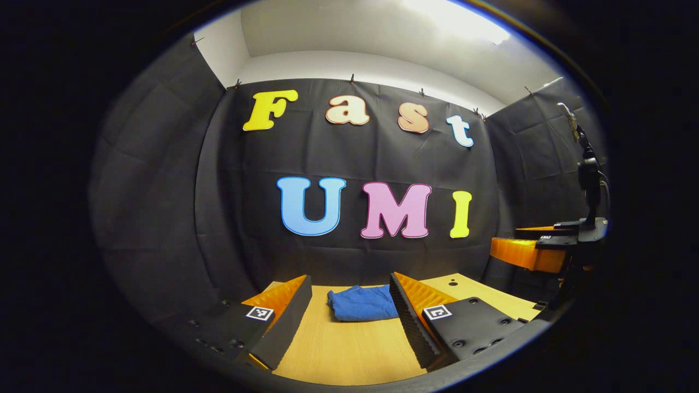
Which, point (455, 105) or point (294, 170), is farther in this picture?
point (455, 105)

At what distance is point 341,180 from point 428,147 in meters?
0.573

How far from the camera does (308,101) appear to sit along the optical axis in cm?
89.1

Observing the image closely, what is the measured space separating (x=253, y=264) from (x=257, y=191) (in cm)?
46.5

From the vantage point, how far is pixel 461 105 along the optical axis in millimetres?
1042

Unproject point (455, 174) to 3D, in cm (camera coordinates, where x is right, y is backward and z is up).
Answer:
(65.3, -92.4, 17.4)

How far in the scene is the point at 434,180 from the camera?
35.53 inches

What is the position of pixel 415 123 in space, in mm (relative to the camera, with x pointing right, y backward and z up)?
(414, -938, 545)

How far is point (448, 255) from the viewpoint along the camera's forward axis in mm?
877

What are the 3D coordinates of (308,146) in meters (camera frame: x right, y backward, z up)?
(-0.214, -0.870, 0.325)

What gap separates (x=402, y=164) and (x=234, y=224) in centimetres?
99.4

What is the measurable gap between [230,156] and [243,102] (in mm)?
474

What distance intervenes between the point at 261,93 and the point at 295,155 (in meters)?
0.651

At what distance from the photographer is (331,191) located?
858mm

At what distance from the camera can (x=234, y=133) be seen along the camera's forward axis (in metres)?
0.831

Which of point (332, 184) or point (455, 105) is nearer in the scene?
point (332, 184)

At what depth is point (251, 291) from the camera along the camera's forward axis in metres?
0.823

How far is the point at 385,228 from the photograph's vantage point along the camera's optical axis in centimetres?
85.5

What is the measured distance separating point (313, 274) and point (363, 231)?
1.237ft

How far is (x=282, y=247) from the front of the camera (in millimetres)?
829
